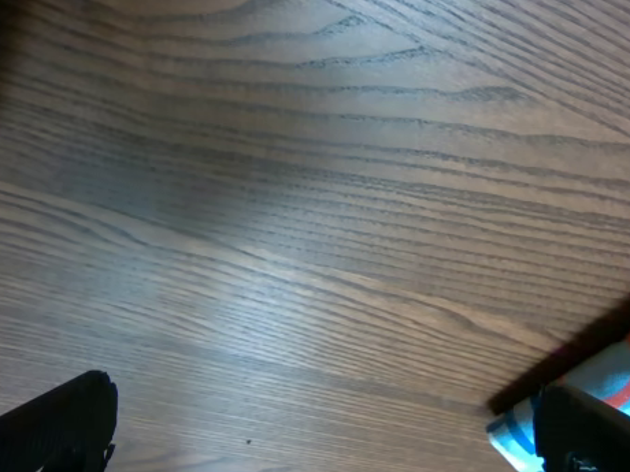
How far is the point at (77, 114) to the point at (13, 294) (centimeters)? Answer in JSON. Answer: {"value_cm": 10.6}
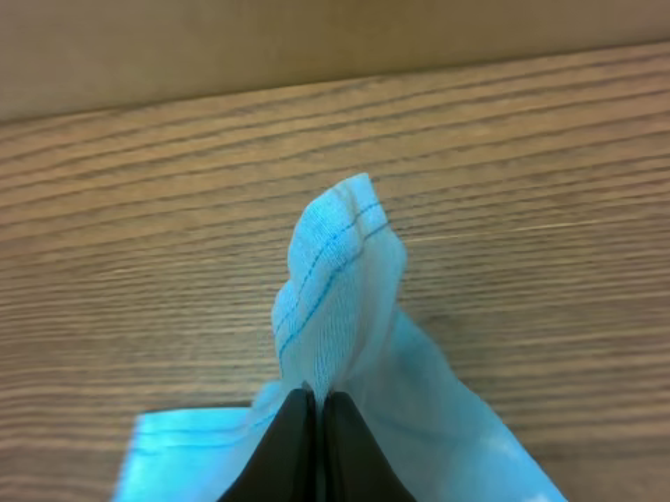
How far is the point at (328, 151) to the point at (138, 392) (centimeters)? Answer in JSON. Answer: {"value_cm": 13.2}
